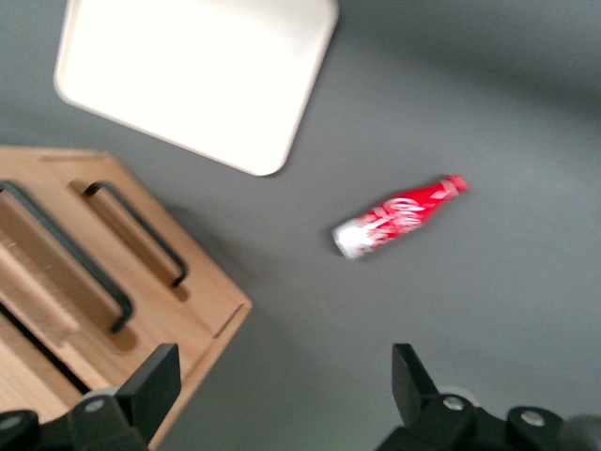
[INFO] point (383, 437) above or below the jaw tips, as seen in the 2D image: below
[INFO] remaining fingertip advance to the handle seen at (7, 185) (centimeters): 16.0
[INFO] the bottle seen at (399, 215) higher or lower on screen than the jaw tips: higher
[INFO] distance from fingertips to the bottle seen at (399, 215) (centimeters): 37.6
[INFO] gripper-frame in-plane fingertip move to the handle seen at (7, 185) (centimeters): left 24.6 / up 6.8
